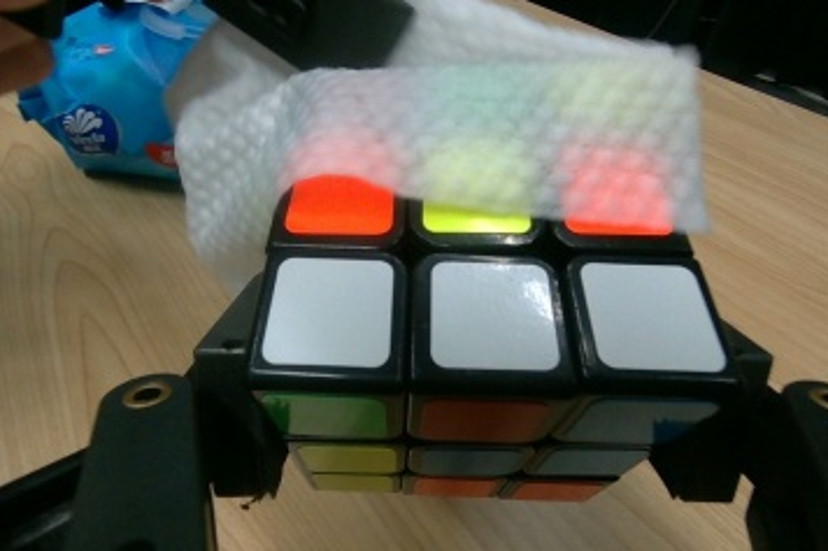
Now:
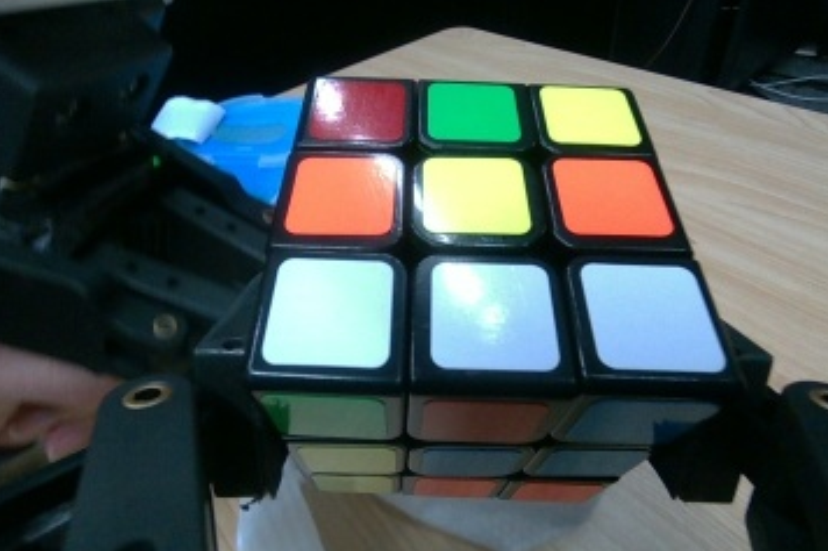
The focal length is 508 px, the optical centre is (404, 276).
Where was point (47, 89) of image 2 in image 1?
out of view
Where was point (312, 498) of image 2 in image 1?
hidden
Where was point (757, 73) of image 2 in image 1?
hidden
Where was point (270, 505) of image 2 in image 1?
hidden
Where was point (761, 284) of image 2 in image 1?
[726, 243]
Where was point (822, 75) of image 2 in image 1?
hidden
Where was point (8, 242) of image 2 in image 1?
out of view
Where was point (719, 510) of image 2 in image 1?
hidden
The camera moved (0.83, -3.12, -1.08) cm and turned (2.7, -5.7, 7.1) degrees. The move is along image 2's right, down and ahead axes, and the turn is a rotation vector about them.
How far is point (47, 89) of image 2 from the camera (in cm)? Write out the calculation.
Same point in image 1: out of view, so can't triangulate
Depth by eye ≈ 9.3 cm
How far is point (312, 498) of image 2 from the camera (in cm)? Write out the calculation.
Same point in image 1: hidden, so can't triangulate
Depth by eye ≈ 20.0 cm
